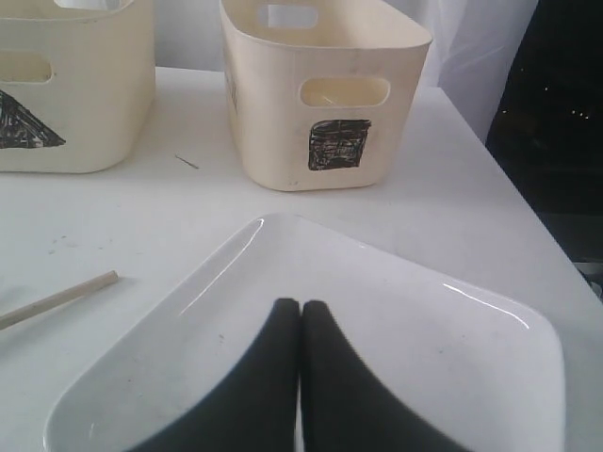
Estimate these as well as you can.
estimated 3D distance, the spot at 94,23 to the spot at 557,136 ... 87.9 centimetres
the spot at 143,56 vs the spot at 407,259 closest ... the spot at 407,259
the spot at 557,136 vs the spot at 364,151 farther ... the spot at 557,136
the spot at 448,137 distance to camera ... 58.8 centimetres
